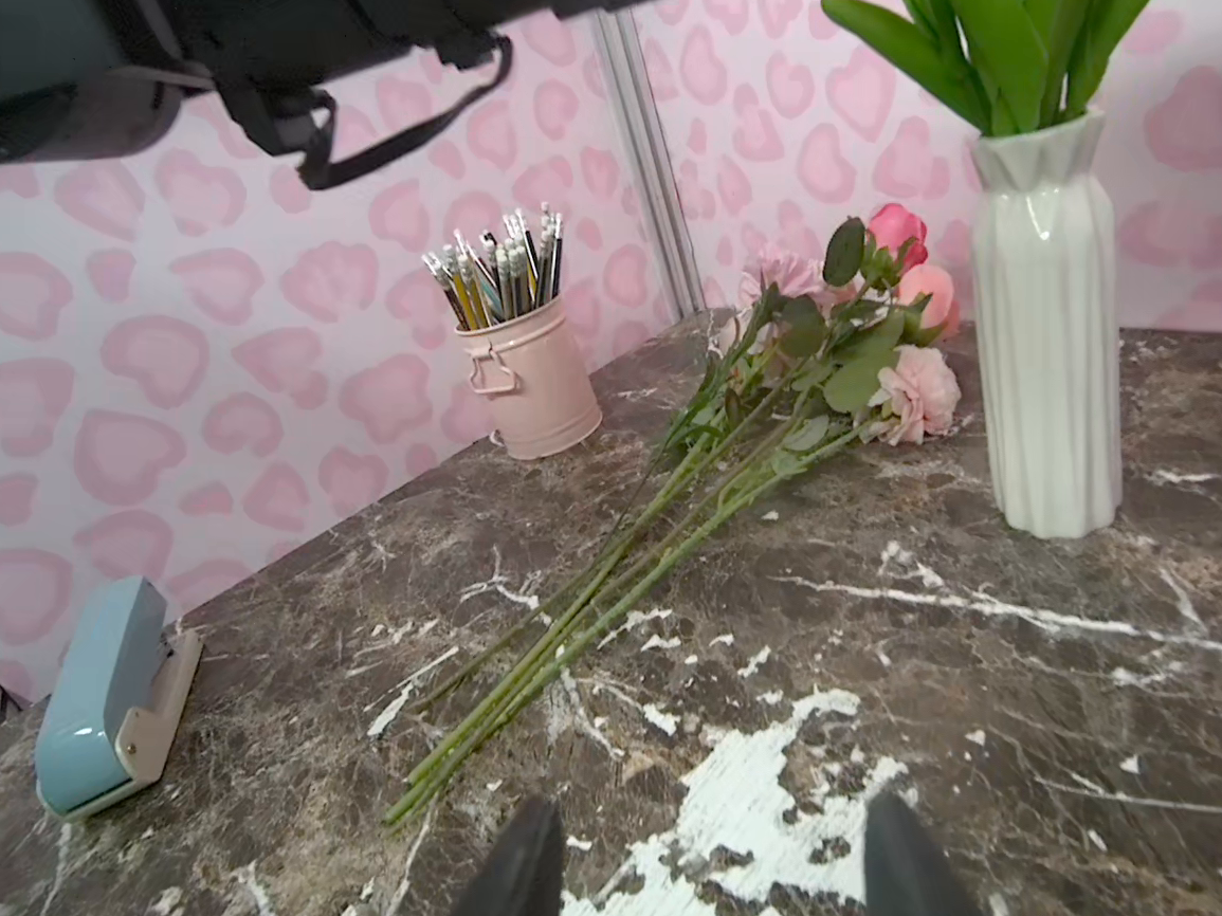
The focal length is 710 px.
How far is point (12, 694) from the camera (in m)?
0.552
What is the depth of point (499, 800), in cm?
31.3
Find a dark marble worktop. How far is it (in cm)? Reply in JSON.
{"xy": [1125, 673], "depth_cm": 28.1}
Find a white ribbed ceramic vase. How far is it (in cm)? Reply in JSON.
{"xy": [1045, 364], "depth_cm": 31.5}
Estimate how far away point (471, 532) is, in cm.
53.5
